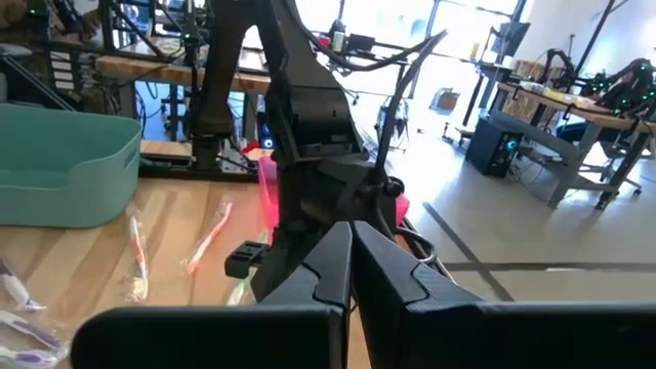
Of the surface at column 130, row 60 and the surface at column 616, row 85, which lies nearer to the camera? Answer in JSON.
=> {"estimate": "surface at column 130, row 60"}
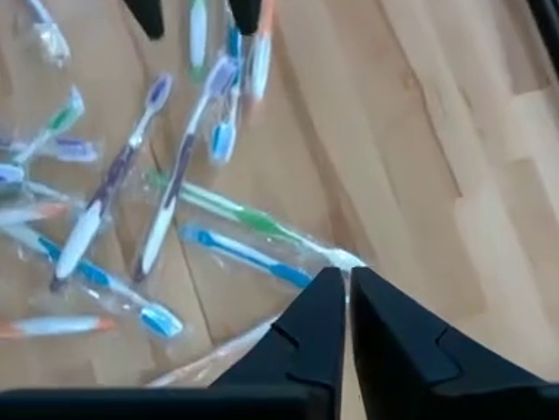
Of the surface at column 527, row 195 and the surface at column 285, row 330, which lies nearer to the camera? Answer in JSON.
=> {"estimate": "surface at column 285, row 330"}
